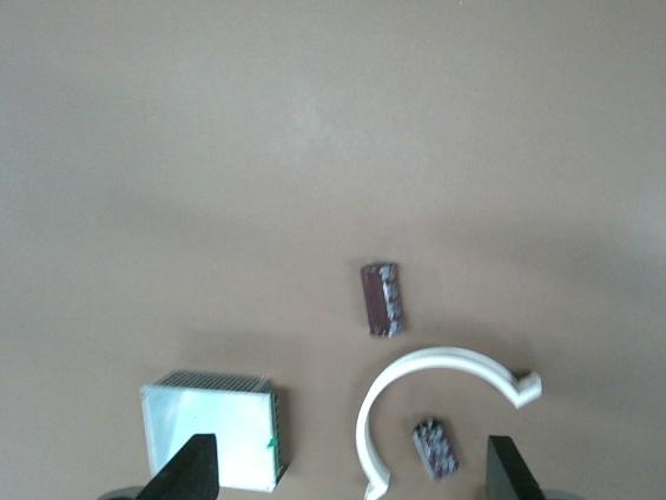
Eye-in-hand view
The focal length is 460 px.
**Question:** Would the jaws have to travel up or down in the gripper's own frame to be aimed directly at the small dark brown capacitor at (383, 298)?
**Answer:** up

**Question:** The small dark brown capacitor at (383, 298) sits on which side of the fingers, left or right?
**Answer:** right

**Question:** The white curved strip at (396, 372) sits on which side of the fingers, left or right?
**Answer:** right

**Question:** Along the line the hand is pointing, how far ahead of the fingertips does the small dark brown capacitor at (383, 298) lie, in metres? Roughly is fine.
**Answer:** 0.23

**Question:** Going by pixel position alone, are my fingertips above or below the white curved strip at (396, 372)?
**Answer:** below

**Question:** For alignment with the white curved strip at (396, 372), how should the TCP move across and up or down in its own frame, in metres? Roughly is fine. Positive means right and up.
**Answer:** 0.02, -0.03

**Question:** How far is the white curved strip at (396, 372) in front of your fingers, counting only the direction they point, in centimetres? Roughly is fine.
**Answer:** 24

